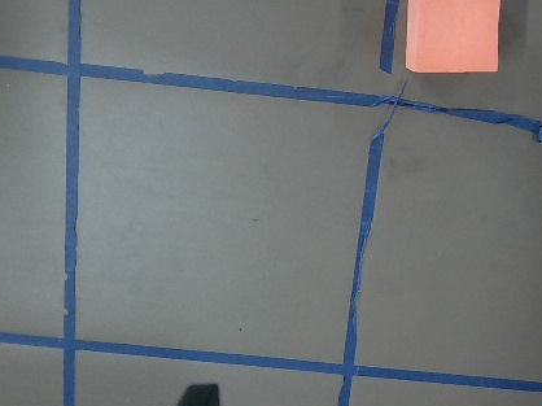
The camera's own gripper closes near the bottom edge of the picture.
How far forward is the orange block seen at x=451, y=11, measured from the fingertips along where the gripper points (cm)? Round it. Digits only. 27
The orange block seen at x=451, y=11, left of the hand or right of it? right
